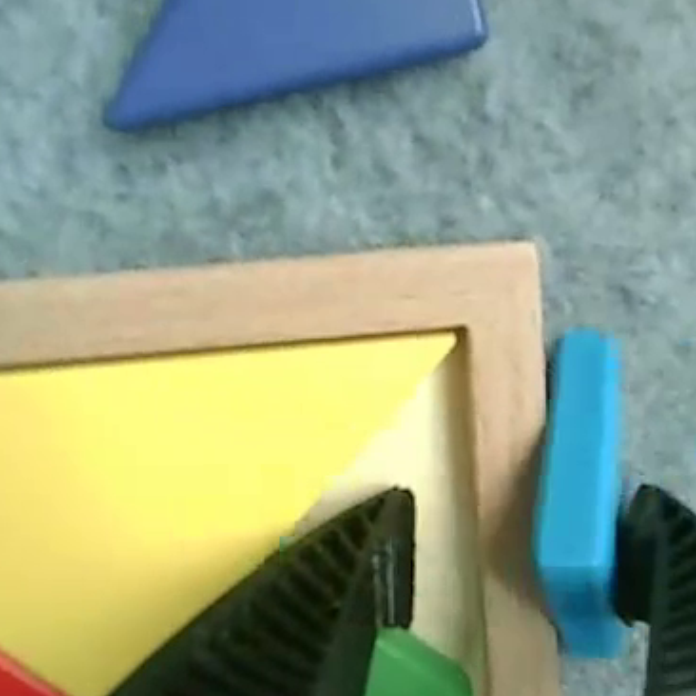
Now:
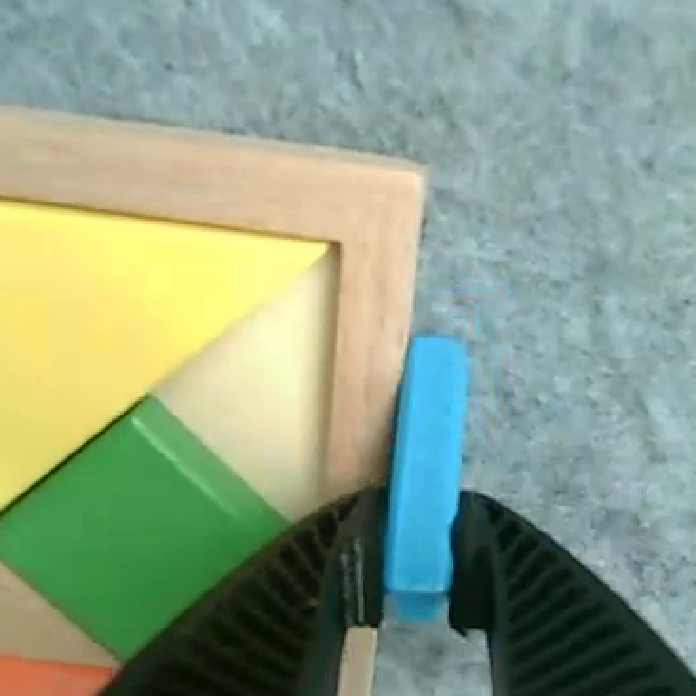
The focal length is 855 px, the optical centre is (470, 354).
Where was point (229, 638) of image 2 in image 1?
on the gripper
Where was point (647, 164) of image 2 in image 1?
out of view
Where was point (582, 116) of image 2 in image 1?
out of view
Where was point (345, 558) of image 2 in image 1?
on the gripper
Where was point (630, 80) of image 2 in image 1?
out of view
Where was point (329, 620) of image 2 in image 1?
on the gripper
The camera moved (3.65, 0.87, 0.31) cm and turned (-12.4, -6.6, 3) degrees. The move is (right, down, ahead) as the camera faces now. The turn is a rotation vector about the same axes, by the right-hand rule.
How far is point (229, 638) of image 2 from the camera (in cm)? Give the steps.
Match in image 1: it moves with the camera, so can't triangulate
Estimated depth ≈ 9.3 cm
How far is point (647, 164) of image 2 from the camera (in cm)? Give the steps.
Match in image 1: out of view, so can't triangulate
Estimated depth ≈ 11.7 cm
